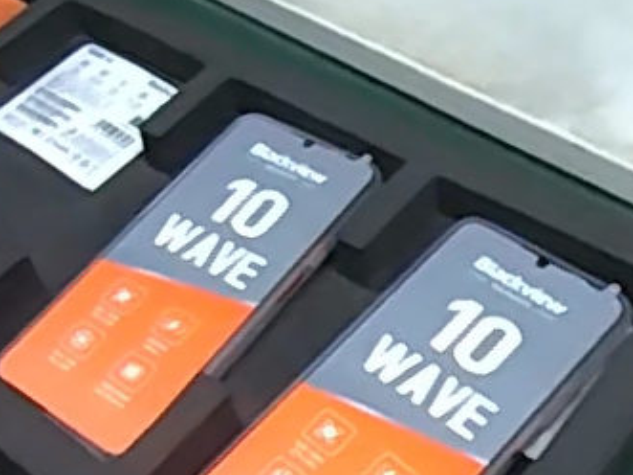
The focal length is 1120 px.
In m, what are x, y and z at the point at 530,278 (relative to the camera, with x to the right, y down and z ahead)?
(0.082, 0.016, 0.442)

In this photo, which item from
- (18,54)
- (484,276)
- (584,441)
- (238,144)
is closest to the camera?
(584,441)

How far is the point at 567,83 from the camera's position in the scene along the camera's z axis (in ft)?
1.695

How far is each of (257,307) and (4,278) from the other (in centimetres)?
10.8

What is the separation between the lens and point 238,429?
1.368ft

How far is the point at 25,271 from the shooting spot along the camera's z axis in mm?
465

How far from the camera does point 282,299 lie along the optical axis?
458 millimetres

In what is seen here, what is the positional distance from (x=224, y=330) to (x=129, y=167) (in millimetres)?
123

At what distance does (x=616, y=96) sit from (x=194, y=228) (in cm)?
19.6

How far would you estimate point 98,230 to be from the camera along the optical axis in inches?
19.32

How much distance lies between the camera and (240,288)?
0.458 m

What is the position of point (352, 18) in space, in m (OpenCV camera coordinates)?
(0.018, -0.110, 0.568)

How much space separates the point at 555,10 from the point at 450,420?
23.4 centimetres

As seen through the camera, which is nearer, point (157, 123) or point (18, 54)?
point (157, 123)

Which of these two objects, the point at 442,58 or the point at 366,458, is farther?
the point at 442,58

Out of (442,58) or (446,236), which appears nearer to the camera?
(446,236)

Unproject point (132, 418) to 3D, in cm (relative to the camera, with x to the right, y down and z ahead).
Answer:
(-6.9, 6.7, 41.6)

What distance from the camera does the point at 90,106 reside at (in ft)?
1.830

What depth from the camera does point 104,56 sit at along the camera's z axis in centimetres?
57.8

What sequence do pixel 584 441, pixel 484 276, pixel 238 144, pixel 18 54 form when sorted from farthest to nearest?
1. pixel 18 54
2. pixel 238 144
3. pixel 484 276
4. pixel 584 441

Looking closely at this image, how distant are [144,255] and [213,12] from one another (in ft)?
0.559

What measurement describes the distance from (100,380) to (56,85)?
200 mm

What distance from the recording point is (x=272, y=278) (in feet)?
1.496
